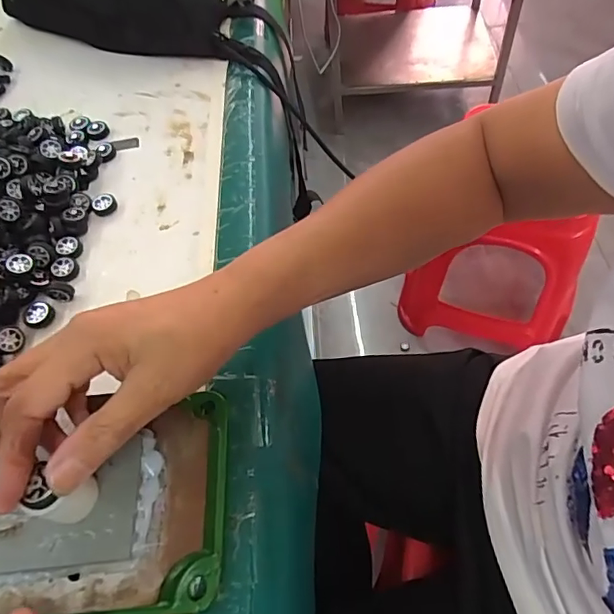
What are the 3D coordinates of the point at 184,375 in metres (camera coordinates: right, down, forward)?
(-0.060, 0.033, 0.255)

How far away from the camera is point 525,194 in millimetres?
322

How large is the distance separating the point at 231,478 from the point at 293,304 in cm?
11.3

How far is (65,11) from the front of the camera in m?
0.524

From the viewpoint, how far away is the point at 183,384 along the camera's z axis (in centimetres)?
25.6

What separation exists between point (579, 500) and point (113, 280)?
34.5 cm

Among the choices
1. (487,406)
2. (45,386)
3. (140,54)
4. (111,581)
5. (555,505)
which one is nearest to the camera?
(45,386)

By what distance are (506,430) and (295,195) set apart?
0.442 m

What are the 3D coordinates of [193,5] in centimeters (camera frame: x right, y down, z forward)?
(-12.2, -32.4, 51.7)

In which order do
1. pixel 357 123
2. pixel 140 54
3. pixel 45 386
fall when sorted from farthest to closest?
pixel 357 123 > pixel 140 54 > pixel 45 386

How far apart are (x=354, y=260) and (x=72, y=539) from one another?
21.0 centimetres

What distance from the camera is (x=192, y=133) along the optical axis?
0.466 meters

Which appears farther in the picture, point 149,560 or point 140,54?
point 140,54

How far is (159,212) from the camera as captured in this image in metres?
0.422

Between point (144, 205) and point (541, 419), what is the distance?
360 millimetres

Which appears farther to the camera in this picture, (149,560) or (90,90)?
(90,90)

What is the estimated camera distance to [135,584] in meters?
0.265

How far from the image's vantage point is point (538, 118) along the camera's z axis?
0.312m

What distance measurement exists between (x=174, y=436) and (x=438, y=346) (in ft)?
3.118

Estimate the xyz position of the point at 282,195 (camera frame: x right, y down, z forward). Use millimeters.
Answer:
(-35, -161, 710)

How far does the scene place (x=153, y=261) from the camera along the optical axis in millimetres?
400

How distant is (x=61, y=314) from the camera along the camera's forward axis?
381 millimetres

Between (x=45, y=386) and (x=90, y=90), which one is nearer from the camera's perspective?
(x=45, y=386)
